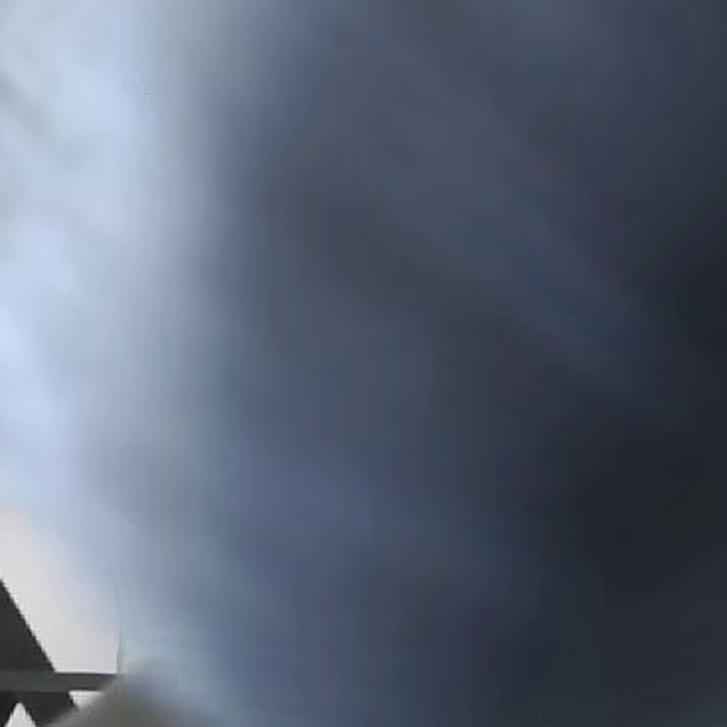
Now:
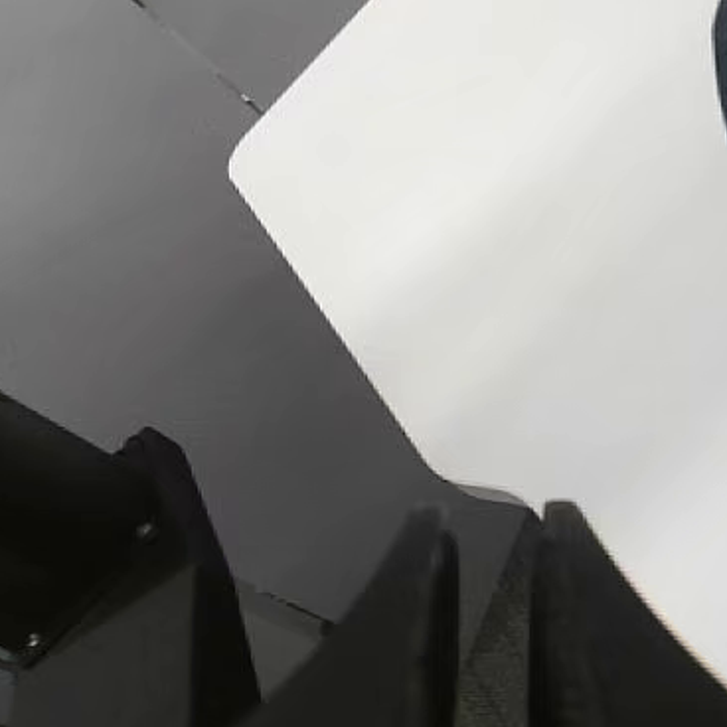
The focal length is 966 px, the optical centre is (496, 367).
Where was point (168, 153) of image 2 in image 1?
out of view
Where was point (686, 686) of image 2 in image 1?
on the gripper
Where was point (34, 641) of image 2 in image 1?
out of view
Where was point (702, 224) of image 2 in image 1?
out of view
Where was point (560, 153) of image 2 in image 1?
out of view
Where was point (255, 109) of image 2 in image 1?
out of view
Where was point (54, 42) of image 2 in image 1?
out of view
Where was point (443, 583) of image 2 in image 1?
on the gripper
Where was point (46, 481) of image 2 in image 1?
out of view
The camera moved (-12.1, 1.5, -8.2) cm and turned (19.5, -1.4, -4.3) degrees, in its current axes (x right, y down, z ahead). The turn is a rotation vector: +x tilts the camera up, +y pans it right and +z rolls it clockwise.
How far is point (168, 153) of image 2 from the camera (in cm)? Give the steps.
Match in image 1: out of view, so can't triangulate
Depth: about 94.5 cm
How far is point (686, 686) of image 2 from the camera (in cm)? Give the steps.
Match in image 1: it moves with the camera, so can't triangulate
Depth: about 7.8 cm
